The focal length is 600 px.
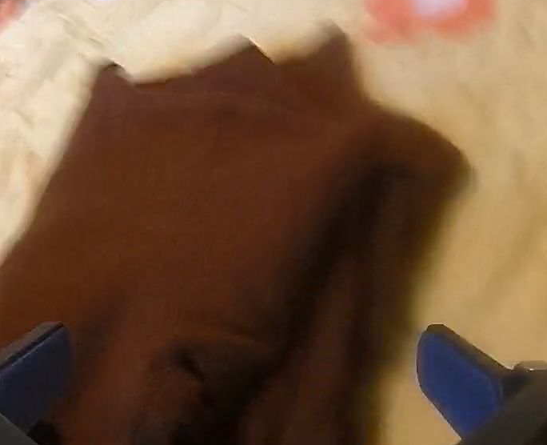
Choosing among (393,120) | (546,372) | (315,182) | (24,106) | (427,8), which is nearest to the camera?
(546,372)

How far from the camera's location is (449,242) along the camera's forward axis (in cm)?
21.8

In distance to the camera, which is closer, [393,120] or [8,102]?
[393,120]

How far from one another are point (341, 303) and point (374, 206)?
0.142 feet

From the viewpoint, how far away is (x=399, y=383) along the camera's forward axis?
7.53 inches

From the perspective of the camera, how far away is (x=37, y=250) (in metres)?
0.279

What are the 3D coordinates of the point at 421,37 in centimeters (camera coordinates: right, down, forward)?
(8.2, -10.0, 30.8)

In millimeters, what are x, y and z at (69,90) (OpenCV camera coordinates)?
(-175, -113, 484)

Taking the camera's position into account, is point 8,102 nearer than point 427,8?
No

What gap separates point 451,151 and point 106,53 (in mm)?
359

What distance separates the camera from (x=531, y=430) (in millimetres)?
73

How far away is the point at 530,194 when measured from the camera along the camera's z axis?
0.701 ft

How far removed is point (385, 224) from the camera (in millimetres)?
216

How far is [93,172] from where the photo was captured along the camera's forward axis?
1.052 ft

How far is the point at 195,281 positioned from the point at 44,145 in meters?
0.287

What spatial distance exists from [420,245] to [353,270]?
34mm

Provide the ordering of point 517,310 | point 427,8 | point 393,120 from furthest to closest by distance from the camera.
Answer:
point 427,8
point 393,120
point 517,310

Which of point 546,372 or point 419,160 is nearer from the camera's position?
point 546,372

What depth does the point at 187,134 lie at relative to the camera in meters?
0.302

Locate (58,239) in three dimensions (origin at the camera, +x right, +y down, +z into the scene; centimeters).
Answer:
(-10.5, 0.9, 28.0)

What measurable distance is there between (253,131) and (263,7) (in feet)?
0.594

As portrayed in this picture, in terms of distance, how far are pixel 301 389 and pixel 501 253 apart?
0.286ft

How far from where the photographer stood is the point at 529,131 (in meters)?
0.232
